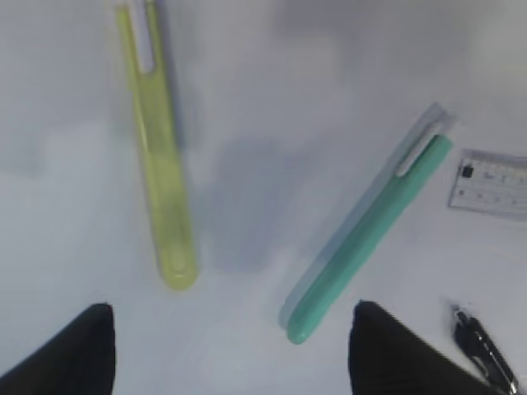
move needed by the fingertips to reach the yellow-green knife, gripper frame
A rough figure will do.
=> left by 30 mm, up by 24 mm and forward by 85 mm
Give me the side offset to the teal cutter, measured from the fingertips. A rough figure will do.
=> right by 64 mm
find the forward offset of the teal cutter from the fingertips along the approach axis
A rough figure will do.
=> 99 mm
